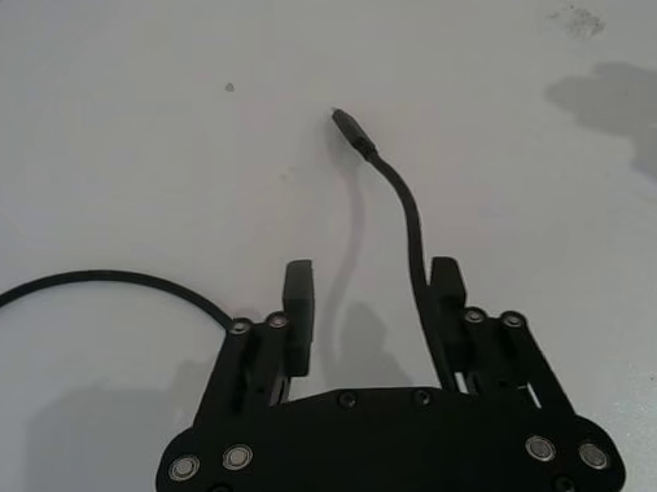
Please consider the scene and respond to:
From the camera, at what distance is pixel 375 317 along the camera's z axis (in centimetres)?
19.1

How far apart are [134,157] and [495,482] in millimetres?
196

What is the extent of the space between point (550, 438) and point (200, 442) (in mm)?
73

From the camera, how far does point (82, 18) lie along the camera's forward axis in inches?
10.58

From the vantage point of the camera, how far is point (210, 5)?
0.270 m

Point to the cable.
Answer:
[406, 203]

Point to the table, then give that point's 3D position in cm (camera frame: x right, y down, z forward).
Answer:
(139, 92), at (-8.9, -7.2, 24.5)

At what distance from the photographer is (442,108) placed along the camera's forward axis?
235 millimetres

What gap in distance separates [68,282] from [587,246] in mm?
207

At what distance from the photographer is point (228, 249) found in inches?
8.12

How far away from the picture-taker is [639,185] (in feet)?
0.698

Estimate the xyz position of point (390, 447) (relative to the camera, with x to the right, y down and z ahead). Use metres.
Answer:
(0.013, 0.041, 0.103)

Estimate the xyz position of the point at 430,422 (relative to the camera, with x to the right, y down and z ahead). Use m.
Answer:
(0.022, 0.038, 0.109)

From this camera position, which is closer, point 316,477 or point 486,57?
point 316,477

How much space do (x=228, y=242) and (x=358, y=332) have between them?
64mm

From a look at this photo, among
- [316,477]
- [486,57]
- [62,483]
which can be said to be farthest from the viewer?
[486,57]

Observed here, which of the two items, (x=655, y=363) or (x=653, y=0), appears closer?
(x=655, y=363)

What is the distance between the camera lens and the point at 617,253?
0.654 ft

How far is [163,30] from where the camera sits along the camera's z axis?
0.263 meters
